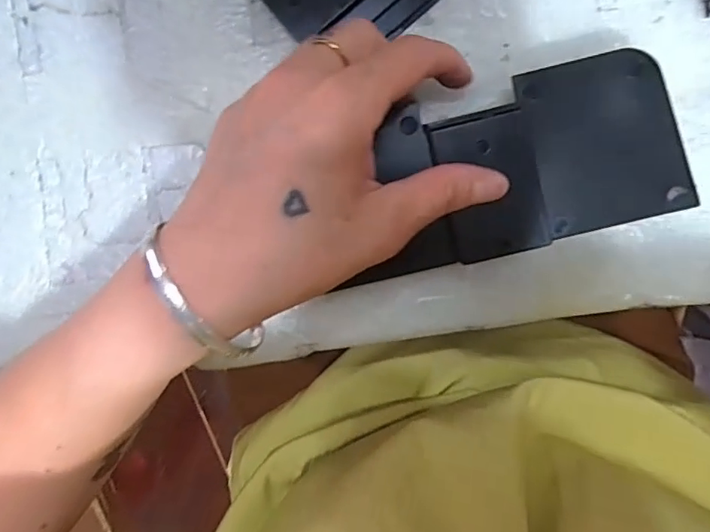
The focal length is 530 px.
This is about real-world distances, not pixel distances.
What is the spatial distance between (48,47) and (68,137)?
0.043 meters

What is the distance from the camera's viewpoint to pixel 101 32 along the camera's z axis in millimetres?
234

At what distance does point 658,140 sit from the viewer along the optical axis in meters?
0.222

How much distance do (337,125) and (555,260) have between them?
13.4 cm

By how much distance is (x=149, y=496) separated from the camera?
650mm

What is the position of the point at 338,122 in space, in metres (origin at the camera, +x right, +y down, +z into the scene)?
(-0.005, -0.046, 0.164)

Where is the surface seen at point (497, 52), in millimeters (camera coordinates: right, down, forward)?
(64, -98, 233)

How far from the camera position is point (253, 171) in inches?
6.64

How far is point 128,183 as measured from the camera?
0.811 feet

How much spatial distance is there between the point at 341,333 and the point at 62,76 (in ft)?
0.589

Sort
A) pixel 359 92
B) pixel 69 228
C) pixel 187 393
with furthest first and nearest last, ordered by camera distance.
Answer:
1. pixel 187 393
2. pixel 69 228
3. pixel 359 92

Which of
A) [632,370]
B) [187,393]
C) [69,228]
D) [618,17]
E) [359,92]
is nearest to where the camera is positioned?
[359,92]

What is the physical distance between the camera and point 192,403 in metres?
0.787

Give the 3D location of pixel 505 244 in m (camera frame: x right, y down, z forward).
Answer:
(0.061, -0.010, 0.219)

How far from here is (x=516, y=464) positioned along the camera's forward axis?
0.672 feet

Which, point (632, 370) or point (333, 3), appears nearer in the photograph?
point (333, 3)

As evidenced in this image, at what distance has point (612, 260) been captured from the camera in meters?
0.249

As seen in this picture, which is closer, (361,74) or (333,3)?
(361,74)

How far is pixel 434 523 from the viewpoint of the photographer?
19.2 cm

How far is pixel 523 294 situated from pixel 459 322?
3.2 cm

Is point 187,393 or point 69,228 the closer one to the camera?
point 69,228

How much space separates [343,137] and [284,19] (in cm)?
9.5

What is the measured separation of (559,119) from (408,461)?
15.1 cm
